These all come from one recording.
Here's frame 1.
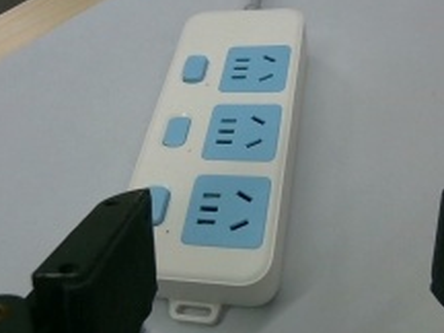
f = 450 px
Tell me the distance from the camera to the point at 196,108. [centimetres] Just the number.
22.7
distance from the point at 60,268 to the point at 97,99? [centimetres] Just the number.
23.4
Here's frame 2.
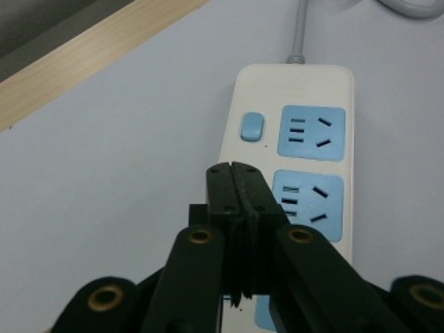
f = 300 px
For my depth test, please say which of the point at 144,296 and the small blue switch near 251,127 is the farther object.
small blue switch near 251,127
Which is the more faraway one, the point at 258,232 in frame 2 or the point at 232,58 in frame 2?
point at 232,58 in frame 2
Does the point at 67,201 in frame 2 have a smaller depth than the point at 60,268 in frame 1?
no
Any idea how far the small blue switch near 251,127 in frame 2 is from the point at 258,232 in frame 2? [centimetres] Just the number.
10.5
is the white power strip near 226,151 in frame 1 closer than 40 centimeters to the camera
yes
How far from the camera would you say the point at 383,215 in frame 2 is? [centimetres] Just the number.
17.4
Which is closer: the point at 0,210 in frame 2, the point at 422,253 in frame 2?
point at 422,253 in frame 2
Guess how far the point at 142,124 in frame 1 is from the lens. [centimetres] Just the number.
27.1
